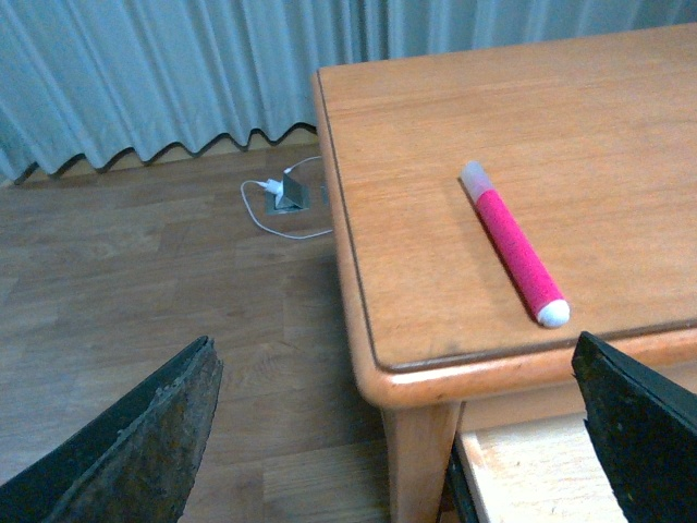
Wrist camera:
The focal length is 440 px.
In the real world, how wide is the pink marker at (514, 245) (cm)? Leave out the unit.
1.7
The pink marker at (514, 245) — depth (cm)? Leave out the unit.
23.9
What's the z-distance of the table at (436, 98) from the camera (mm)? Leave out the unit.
437
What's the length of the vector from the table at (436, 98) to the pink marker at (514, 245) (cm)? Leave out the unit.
25.4
